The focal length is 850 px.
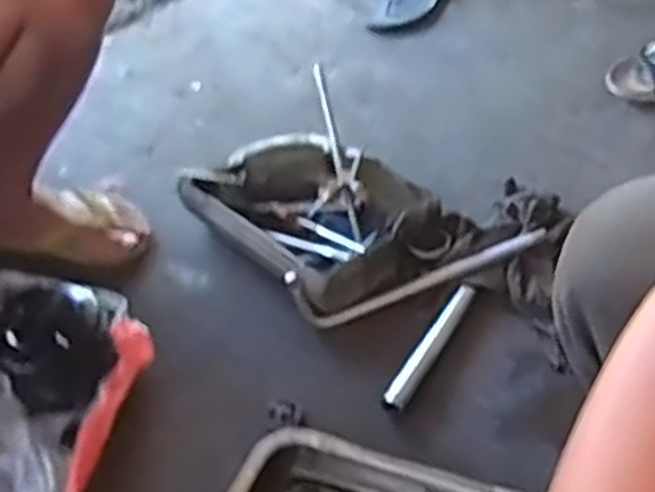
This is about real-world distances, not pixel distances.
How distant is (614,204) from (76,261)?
904 millimetres

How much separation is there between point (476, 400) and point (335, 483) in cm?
17.4

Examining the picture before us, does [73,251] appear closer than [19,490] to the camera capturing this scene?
No

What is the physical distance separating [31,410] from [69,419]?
0.041 metres

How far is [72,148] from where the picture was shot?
1420 millimetres

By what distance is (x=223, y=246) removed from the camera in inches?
45.79

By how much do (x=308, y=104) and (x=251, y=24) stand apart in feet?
1.147

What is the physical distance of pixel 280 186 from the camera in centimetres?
122.1

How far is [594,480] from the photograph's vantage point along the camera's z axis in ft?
0.783

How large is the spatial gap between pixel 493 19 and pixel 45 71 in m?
0.945

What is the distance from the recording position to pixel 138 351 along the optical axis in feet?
3.345

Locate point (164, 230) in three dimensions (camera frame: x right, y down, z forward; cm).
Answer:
(-22.4, -2.5, 123.3)

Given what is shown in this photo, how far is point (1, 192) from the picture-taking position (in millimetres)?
1159

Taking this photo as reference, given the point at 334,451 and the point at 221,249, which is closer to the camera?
the point at 334,451

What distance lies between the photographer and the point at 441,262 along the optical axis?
3.389 ft

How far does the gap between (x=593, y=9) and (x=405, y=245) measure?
0.787 metres

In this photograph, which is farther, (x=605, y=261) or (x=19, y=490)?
(x=19, y=490)

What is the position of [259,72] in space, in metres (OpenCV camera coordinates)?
(-0.120, -0.314, 1.540)

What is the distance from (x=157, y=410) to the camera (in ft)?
3.324

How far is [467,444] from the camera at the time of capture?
2.973 feet

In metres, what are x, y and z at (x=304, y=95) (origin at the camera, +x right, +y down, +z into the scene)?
(-0.037, -0.255, 1.432)

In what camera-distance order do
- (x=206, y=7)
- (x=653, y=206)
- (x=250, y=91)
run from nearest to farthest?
(x=653, y=206) < (x=250, y=91) < (x=206, y=7)

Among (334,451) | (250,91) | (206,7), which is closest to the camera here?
(334,451)
